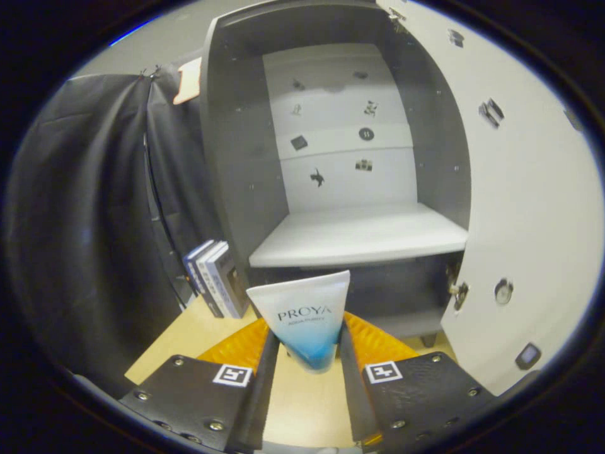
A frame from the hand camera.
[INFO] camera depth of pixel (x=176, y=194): 70.6 cm
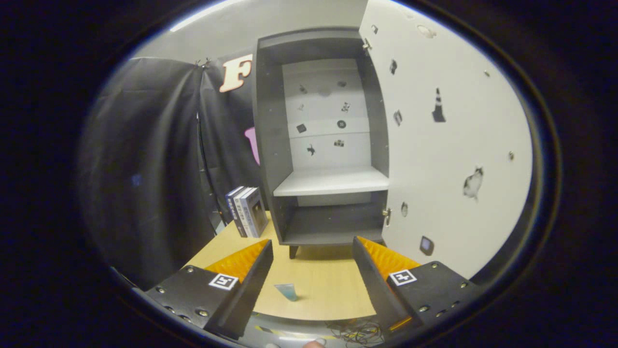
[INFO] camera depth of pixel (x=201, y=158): 80.2 cm
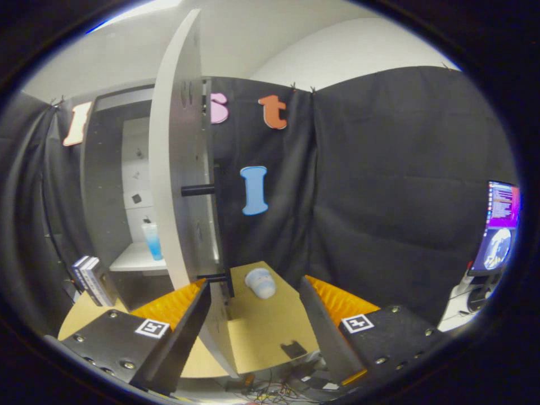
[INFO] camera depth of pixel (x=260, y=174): 84.0 cm
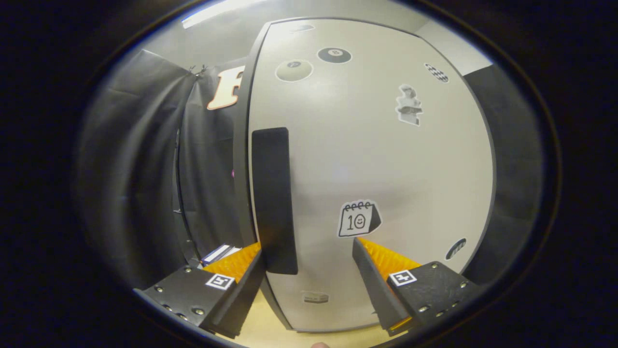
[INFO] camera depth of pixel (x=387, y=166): 14.0 cm
